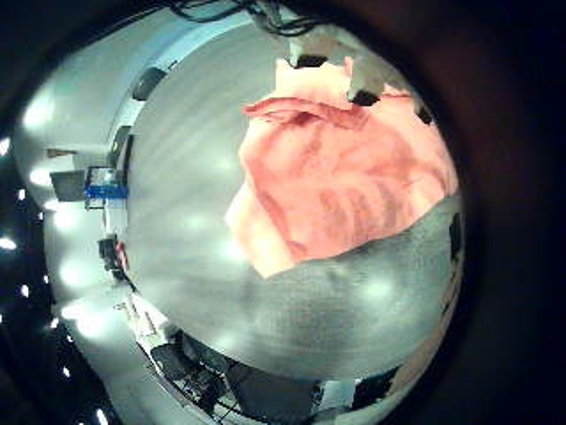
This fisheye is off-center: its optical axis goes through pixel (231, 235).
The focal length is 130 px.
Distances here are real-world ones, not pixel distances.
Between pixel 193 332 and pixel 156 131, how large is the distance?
0.68m

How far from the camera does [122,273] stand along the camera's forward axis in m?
3.42

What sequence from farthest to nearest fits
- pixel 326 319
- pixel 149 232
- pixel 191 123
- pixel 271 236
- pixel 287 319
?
pixel 149 232, pixel 191 123, pixel 287 319, pixel 326 319, pixel 271 236

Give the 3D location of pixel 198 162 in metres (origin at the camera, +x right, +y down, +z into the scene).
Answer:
(-0.062, -0.148, 0.240)

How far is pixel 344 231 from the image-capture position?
3.58 inches

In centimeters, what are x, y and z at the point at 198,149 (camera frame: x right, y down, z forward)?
(-6.4, -17.6, 23.7)

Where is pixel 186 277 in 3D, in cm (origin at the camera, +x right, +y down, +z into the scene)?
(-10.6, 10.1, 30.5)

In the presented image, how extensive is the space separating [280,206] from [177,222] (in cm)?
25.3

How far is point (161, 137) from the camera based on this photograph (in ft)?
1.07

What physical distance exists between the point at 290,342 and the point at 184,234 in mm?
296

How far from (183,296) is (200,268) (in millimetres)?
134

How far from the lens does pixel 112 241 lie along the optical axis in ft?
10.01

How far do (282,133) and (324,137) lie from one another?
4.5 centimetres

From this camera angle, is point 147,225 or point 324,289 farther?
point 147,225

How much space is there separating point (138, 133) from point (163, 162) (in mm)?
455

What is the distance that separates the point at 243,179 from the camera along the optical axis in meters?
0.19

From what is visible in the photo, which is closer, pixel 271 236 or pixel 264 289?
pixel 271 236

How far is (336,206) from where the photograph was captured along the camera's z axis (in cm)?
9.0

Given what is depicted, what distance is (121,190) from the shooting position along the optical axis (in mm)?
526

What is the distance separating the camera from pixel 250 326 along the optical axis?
213 mm

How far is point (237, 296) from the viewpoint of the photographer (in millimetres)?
221

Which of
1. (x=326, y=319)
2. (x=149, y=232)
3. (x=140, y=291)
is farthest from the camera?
(x=140, y=291)

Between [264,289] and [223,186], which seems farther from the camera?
[223,186]
